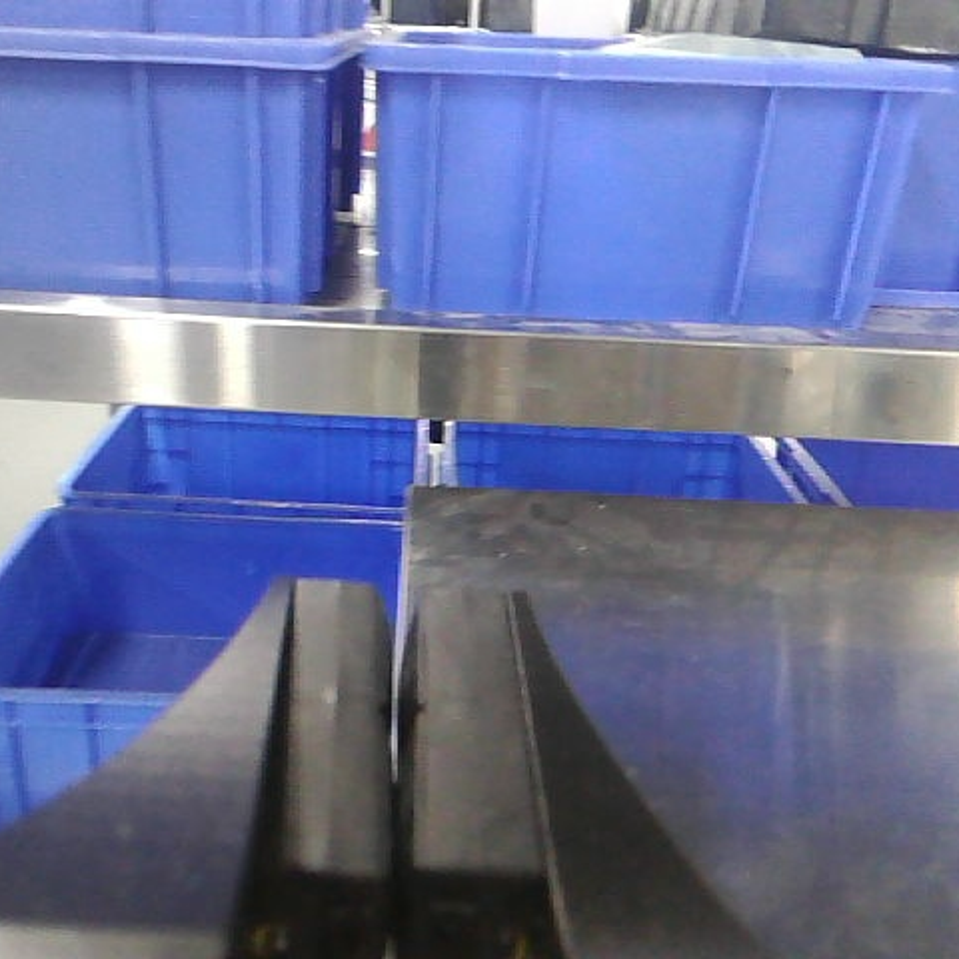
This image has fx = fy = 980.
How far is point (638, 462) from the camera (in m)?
1.378
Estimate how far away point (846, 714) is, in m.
0.429
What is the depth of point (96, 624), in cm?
113.3
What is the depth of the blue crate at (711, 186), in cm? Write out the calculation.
Actual span ≈ 32.2 cm
Edge pixels: (378, 167), (896, 197)
Span in the image = √((896 - 378)² + (197 - 167)²) = 519 px
Depth = focal length × actual span / span in the image = 980 × 32.2 / 519 = 60.8 cm
